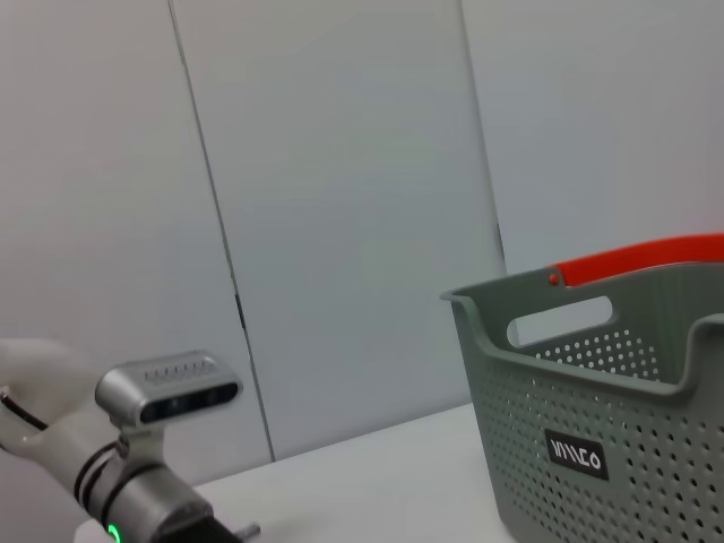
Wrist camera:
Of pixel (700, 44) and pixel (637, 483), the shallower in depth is pixel (637, 483).
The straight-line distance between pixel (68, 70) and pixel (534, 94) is 54.9 cm.
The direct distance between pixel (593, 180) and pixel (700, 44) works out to 18.9 cm.
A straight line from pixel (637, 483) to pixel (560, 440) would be 6.5 cm long.
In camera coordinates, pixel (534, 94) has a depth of 82.8 cm.
